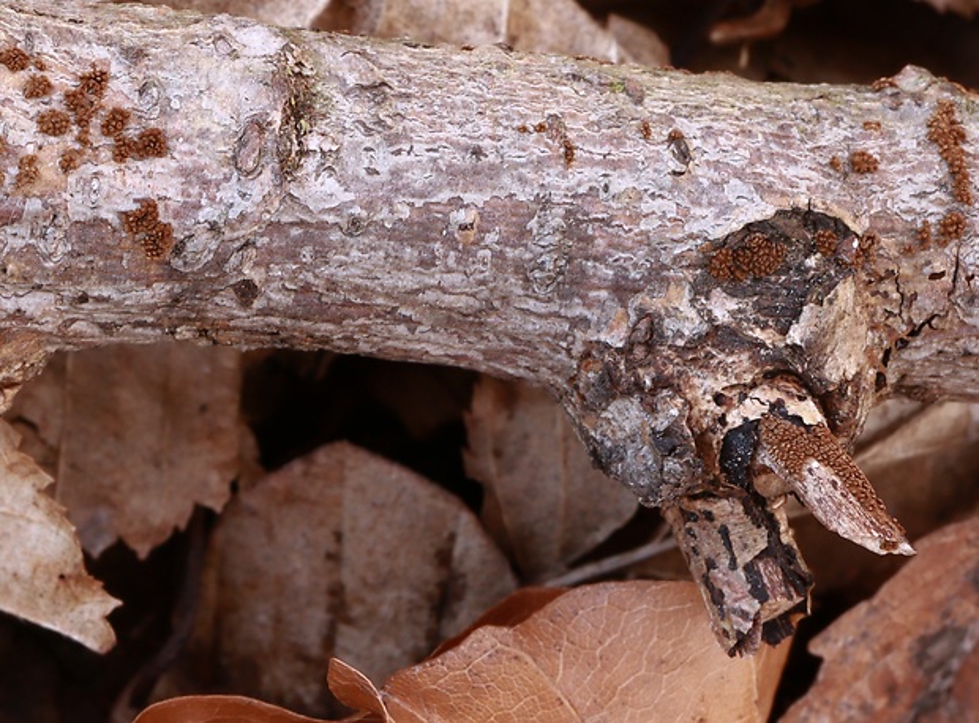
The distance between the lens and the wood splinter is 14.9 cm.
The real width of the wood splinter is roughly 0.6 cm.
The span of the wood splinter along its longest direction is 1.8 cm.
